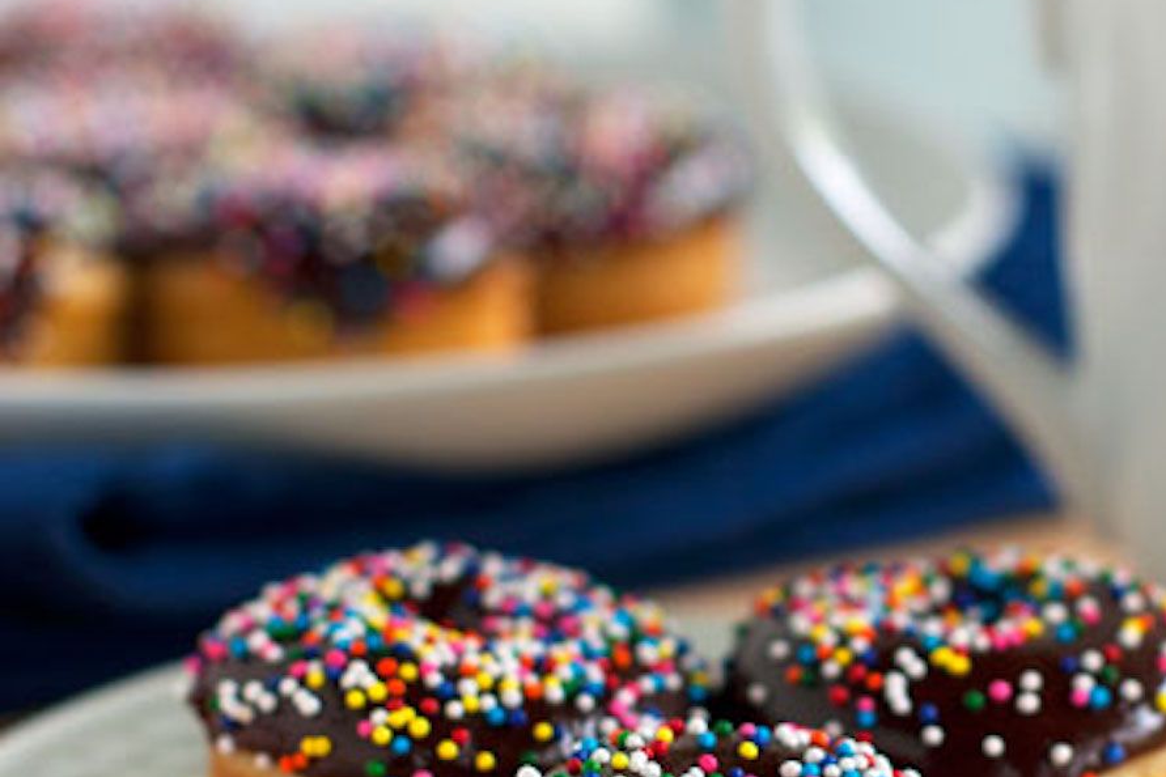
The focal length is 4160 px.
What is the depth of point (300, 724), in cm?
42.5
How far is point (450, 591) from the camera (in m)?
0.456
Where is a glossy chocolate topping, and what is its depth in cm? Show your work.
Location: (432, 669)
Opposite edges: (191, 683), (691, 656)
Size in pixels = √((691 - 191)² + (683 - 656)²) = 501 px
True size ≈ 5.2 cm
Depth = focal length × true size / size in pixels = 4160 × 5.2 / 501 = 43.2 cm
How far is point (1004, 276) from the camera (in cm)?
64.5
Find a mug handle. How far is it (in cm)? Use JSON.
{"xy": [814, 114], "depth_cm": 51.4}
